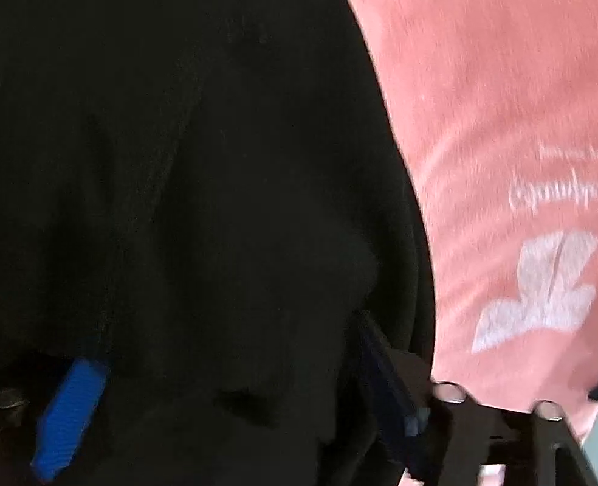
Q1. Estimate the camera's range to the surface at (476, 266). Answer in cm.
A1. Around 52.9cm.

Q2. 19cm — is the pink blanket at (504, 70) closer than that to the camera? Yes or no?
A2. No.

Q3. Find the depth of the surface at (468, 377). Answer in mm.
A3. 641mm from the camera.

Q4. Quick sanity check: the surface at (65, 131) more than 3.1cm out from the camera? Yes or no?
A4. Yes.

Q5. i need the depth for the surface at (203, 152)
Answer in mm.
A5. It's roughly 100mm from the lens.

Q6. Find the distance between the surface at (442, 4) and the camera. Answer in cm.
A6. That's 35.1cm.

